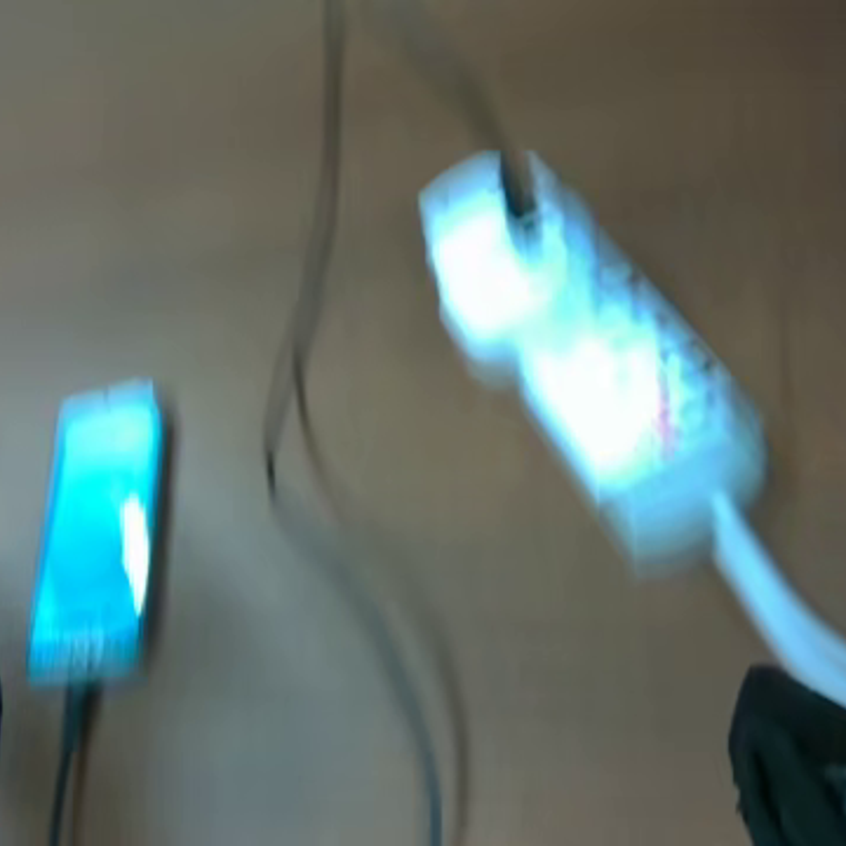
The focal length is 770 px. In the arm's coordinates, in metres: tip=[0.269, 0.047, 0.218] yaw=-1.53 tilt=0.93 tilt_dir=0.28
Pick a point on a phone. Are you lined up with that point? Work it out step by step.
Phone: at (109, 473)
Spot straight below the gripper: (547, 771)
Offset right in the picture ≈ -0.221 m
Offset up in the picture ≈ 0.149 m
Picture right, in the arm's axes = (cos(yaw), sin(yaw)) = (cos(-1.53), sin(-1.53)) = (0.041, -0.999)
Picture up, in the arm's axes = (-sin(yaw), cos(yaw)) = (0.999, 0.041)
Move = offset right × picture right + offset up × picture up = -0.221 × (0.041, -0.999) + 0.149 × (0.999, 0.041) = (0.140, 0.227) m
New position = tip + move = (0.269, 0.047) + (0.140, 0.227) = (0.409, 0.274) m
Distance to move = √(0.140² + 0.227²) = 0.267 m
Lined up (within 0.02 m)? 0.267 ≥ 0.02, so no
